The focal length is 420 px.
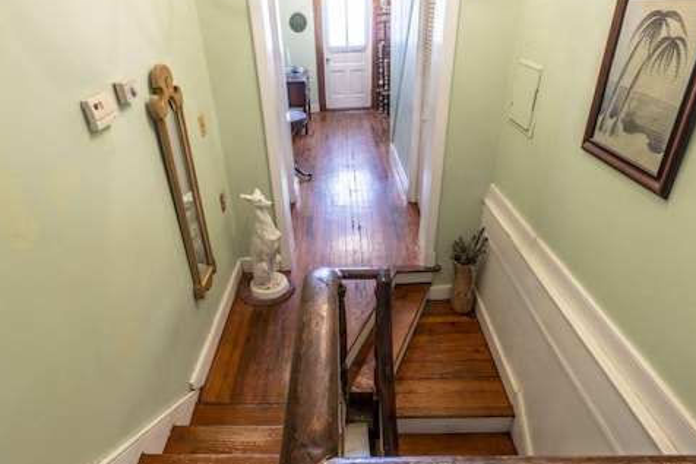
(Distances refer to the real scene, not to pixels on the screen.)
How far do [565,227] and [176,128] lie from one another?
1.80m

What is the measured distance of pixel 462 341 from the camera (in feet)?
8.70

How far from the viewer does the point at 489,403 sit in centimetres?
225

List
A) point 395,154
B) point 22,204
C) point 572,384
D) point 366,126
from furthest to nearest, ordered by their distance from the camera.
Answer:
1. point 366,126
2. point 395,154
3. point 572,384
4. point 22,204

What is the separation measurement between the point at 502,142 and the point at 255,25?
152cm

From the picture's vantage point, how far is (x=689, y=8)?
1.14 meters

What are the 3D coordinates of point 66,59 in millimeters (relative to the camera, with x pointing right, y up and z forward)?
(-812, 496, 1221)

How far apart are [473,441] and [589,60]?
1.87 meters

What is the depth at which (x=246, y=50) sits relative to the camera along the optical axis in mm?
2432

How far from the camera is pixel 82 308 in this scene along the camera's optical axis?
1.25 m

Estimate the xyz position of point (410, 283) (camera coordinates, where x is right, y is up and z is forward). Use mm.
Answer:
(428, -359, 2944)

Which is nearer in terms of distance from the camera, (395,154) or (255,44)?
(255,44)

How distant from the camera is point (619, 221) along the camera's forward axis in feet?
4.77

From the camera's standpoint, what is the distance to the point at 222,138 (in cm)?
267

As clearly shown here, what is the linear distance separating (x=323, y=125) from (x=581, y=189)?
548cm

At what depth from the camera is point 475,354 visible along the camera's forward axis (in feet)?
8.36

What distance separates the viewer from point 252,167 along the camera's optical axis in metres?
2.78

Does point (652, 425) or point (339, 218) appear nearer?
point (652, 425)

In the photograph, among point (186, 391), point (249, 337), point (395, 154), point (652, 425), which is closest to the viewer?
point (652, 425)

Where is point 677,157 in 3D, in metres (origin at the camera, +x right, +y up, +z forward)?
(0.90, 0.20, 1.19)

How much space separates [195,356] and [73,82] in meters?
1.46

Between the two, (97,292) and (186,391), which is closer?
(97,292)

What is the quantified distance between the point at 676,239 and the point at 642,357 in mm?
384
